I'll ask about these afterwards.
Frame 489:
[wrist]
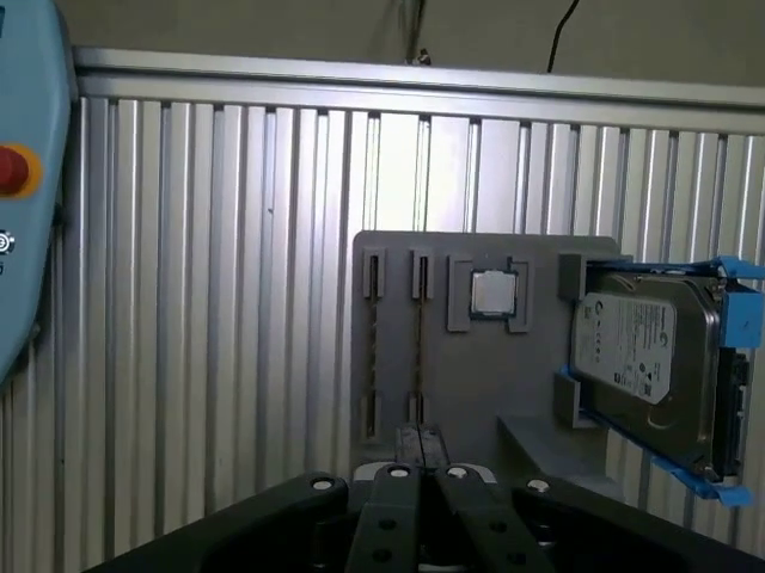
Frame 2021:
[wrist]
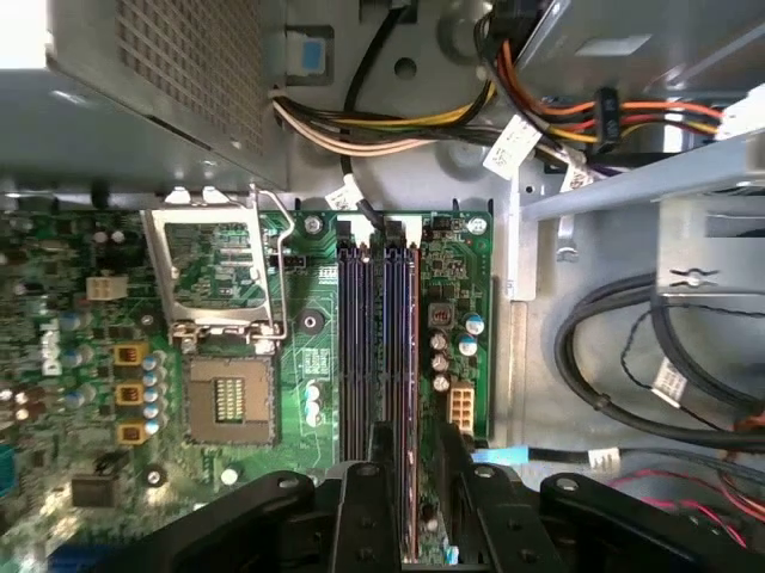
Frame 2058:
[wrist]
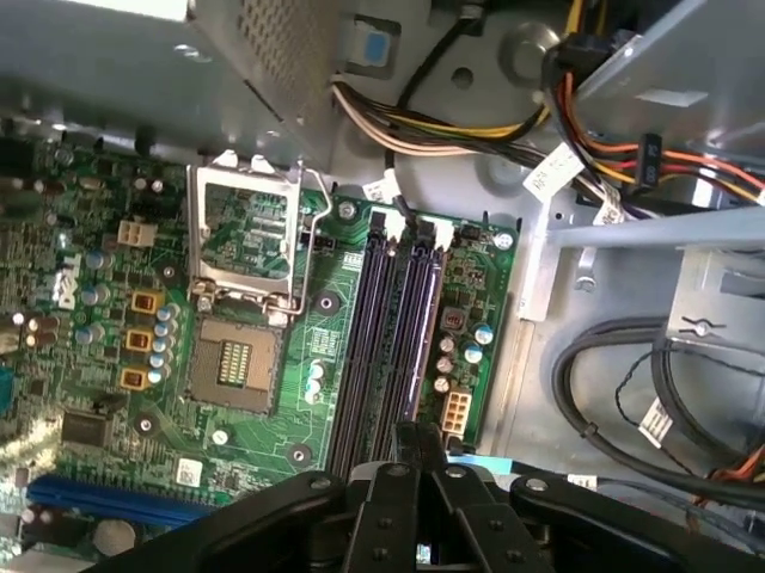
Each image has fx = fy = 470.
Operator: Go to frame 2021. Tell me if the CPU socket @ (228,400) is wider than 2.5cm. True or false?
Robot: True.
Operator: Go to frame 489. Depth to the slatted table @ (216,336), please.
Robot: 36.8cm.
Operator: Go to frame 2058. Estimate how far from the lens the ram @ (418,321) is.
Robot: 21.3cm.
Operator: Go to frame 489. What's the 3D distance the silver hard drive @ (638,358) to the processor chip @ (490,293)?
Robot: 11.1cm.
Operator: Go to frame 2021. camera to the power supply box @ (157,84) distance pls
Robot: 9.7cm.
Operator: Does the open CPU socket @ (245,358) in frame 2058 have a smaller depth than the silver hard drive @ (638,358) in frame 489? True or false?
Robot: True.
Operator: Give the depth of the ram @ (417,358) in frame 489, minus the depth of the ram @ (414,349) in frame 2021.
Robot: 16.7cm.
